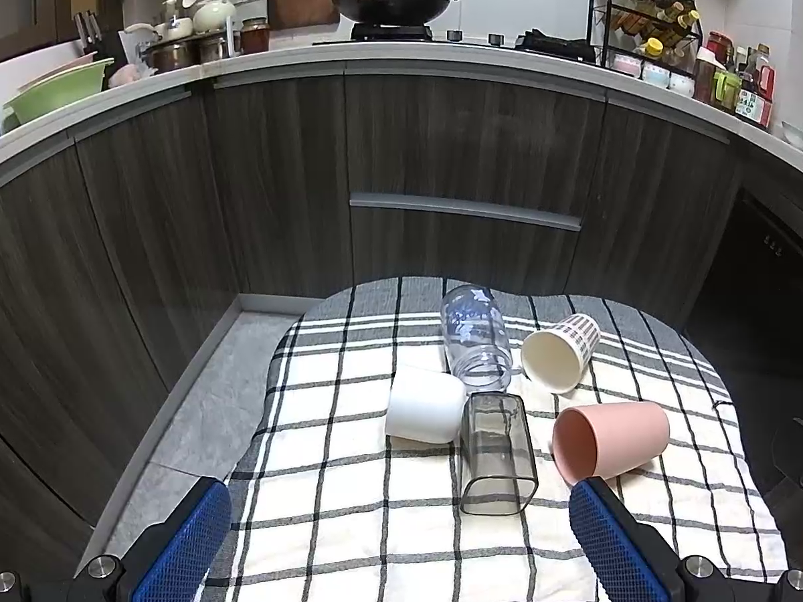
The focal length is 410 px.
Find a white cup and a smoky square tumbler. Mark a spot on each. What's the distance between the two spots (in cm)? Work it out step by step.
White cup: pixel (425, 405), depth ≈ 34.8 cm
Smoky square tumbler: pixel (497, 451), depth ≈ 31.2 cm
Offset in the image plane ≈ 6.4 cm
Depth offset = 34.8 − 31.2 = 3.6 cm
Distance = √(offset in the image plane² + depth offset²) = √(6.4² + 3.6²) = 7.3 cm
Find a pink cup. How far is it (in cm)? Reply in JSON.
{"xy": [613, 438], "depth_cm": 31.1}
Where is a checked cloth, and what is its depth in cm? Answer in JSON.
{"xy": [405, 578], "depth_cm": 29.0}
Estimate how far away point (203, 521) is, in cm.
8.7
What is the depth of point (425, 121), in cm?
82.0
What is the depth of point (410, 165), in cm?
90.1
